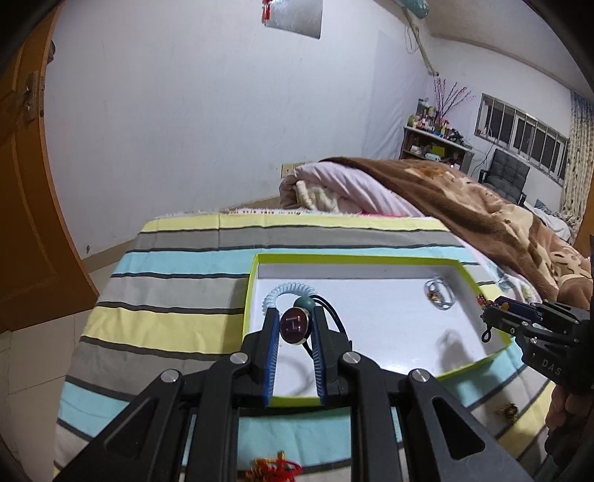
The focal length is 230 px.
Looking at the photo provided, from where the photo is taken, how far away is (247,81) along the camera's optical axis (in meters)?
0.90

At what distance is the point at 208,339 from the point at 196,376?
0.13m

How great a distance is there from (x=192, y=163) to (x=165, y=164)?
14.1cm

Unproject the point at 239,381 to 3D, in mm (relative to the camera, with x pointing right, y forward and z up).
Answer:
(-18, 66, -42)

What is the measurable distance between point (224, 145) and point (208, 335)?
1.12 metres

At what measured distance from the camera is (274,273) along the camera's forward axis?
250 millimetres

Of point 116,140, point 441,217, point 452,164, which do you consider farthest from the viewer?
point 452,164

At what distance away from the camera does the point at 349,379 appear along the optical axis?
0.223ft

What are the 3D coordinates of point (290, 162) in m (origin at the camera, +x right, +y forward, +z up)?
(-0.017, 1.366, 0.582)

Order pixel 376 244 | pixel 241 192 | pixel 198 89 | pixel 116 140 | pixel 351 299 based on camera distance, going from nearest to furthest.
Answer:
pixel 351 299, pixel 376 244, pixel 116 140, pixel 198 89, pixel 241 192

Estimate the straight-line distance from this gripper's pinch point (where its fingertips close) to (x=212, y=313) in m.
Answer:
0.12

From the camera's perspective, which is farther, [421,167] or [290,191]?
[421,167]

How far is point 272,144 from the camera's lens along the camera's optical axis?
1.22m

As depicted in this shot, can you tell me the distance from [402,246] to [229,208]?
44.61 inches

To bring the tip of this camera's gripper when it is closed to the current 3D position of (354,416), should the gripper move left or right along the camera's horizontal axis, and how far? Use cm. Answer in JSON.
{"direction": "right", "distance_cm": 1.7}

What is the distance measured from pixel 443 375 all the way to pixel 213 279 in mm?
249

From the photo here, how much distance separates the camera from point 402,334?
0.663ft

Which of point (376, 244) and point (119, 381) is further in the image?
point (376, 244)

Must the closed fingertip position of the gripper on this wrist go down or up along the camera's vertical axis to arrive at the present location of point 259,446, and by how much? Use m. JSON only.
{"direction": "down", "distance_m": 0.100}

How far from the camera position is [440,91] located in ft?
5.34

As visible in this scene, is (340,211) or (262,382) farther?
(340,211)

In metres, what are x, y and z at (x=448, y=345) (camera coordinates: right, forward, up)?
(0.166, 0.189, -0.097)

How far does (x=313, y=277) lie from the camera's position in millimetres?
256

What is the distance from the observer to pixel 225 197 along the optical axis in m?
1.23

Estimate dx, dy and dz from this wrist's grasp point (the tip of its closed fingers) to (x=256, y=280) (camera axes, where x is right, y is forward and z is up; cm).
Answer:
(-3.8, 10.3, 0.8)

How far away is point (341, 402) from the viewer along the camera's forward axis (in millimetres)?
62

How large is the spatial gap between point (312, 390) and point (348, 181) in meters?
0.54
